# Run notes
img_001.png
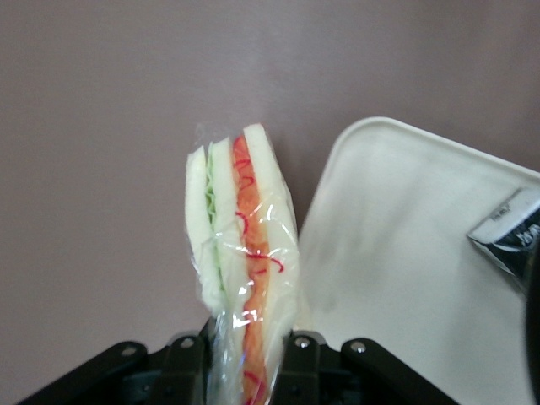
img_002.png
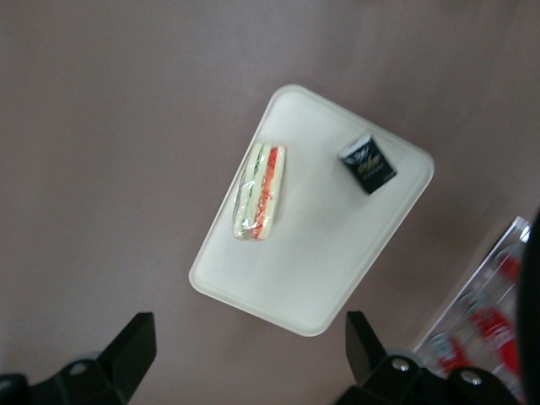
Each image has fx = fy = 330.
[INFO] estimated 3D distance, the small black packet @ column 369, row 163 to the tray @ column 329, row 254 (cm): 17.0
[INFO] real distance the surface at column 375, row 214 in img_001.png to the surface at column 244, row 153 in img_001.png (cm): 12.9
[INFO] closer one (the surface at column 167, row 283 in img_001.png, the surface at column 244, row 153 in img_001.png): surface at column 244, row 153 in img_001.png
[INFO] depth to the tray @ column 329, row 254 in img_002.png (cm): 54.0
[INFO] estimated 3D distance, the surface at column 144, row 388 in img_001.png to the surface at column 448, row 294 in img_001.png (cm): 25.1
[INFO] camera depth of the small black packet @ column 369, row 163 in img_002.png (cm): 45.5
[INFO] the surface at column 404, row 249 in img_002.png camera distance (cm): 53.3
